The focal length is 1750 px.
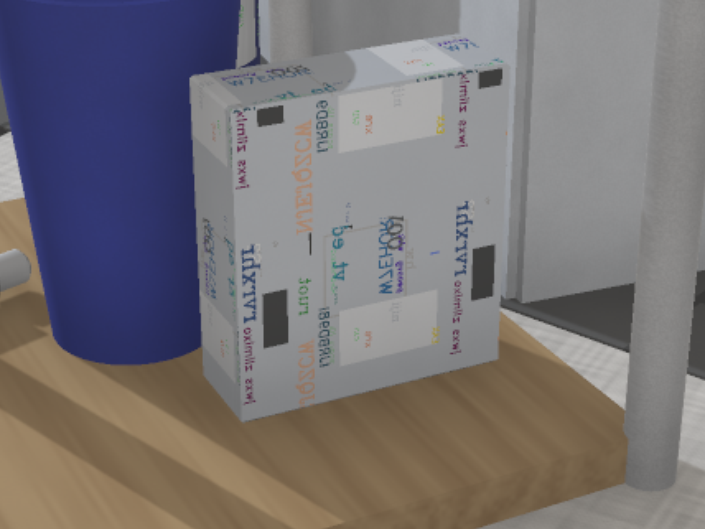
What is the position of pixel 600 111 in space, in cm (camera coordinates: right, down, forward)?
(7.6, -4.7, 53.3)

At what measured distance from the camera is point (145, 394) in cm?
47.5

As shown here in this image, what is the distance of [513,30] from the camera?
519 millimetres

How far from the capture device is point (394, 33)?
61.0 cm

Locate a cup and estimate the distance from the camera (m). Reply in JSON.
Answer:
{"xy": [112, 124], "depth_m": 0.450}

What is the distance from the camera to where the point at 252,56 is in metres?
0.691

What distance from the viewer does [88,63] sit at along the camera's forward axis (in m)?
0.441

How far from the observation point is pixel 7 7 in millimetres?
443

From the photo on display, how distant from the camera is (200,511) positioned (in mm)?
425

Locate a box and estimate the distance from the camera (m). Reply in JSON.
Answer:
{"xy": [348, 220], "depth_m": 0.449}

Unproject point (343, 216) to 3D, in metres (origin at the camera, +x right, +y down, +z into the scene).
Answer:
(-0.002, -0.012, 0.448)

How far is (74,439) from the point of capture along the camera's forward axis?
1.492 ft
